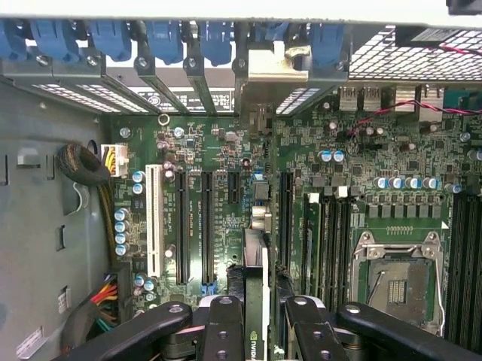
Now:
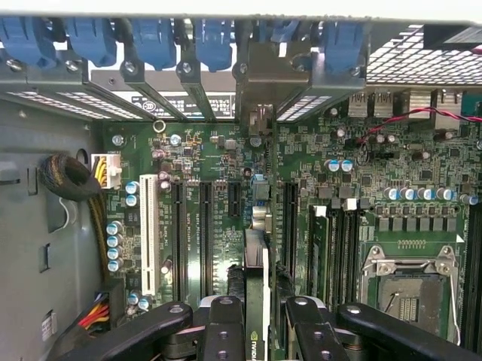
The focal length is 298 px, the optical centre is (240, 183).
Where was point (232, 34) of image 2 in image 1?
[231, 34]
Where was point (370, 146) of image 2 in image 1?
[361, 138]
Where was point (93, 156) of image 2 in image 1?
[102, 146]
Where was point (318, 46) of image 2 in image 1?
[307, 44]
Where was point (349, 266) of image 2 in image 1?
[341, 251]
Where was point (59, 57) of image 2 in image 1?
[81, 53]
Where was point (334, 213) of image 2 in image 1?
[326, 201]
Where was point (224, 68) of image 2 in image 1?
[225, 63]
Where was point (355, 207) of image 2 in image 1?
[346, 195]
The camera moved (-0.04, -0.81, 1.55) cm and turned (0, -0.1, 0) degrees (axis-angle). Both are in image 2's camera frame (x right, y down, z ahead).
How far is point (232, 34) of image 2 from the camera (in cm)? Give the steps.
In image 1: (231, 34)
Lens distortion: small
With the camera's turn undone = (231, 34) rotated by (0, 0.1, 0) degrees = (232, 34)
Disparity in x = 232 - 232 = 0 px, too small to triangulate
Depth by eye ~ 10.0 cm
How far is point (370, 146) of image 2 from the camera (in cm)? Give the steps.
In image 1: (361, 138)
Lens distortion: small
With the camera's turn undone = (361, 138) rotated by (0, 0.1, 0) degrees = (362, 138)
Disparity in x = 362 - 370 = -8 px, too small to triangulate
Depth by eye ~ 21.7 cm
